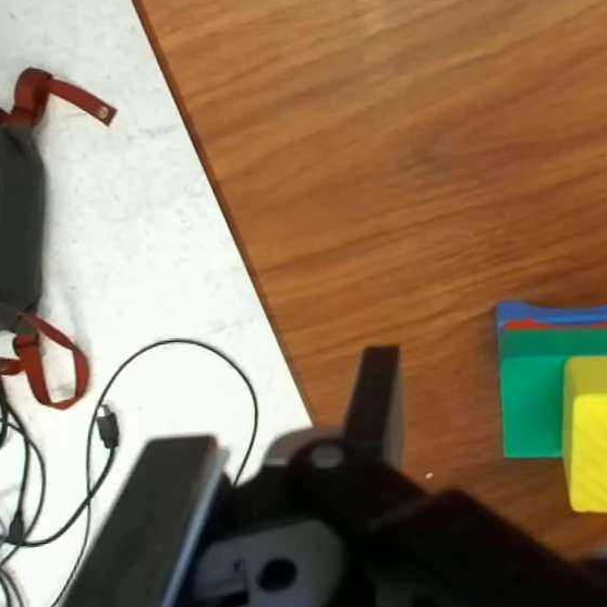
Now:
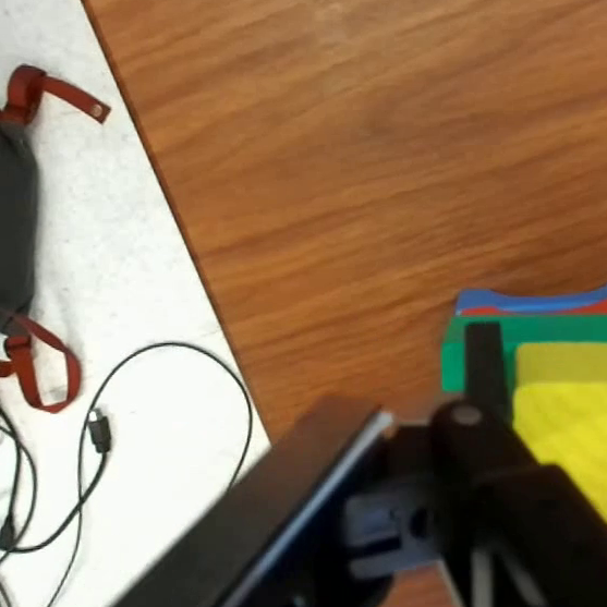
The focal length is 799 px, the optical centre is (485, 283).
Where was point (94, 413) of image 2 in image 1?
[102, 409]
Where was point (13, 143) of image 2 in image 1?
[21, 145]
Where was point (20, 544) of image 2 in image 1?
[29, 538]
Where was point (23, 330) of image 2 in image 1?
[31, 329]
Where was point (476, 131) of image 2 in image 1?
[512, 159]
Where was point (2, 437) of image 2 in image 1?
[11, 433]
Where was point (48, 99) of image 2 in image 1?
[54, 102]
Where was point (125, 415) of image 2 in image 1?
[133, 411]
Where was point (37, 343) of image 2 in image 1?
[45, 341]
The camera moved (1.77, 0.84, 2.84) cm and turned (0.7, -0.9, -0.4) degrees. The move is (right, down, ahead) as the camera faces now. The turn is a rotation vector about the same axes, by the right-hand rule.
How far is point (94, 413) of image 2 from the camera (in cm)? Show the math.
In image 1: (102, 409)
Lens distortion: small
With the camera's turn undone = (102, 409) rotated by (-0.7, 0.9, 0.4) degrees = (116, 415)
Disparity in x = 116 − 94 = 22 px
Pixels from centre = 116 − 485 = -369 px
Depth = (focal length × move right − pixels from centre × move ahead) ÷ disparity = (799 × 1.77 − (-369) × 2.84) ÷ 22 = (1414.23 − (-1047.96)) ÷ 22 = 2462.19 ÷ 22 = 111.9 cm
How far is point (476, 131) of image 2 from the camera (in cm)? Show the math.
In image 1: (512, 159)
Lens distortion: small
With the camera's turn undone = (512, 159) rotated by (-0.7, 0.9, 0.4) degrees = (525, 169)
Disparity in x = 525 − 476 = 49 px
Pixels from centre = 525 − 485 = 40 px
Depth = (focal length × move right − pixels from centre × move ahead) ÷ disparity = (799 × 1.77 − 40 × 2.84) ÷ 49 = (1414.23 − 113.6) ÷ 49 = 1300.63 ÷ 49 = 26.5 cm
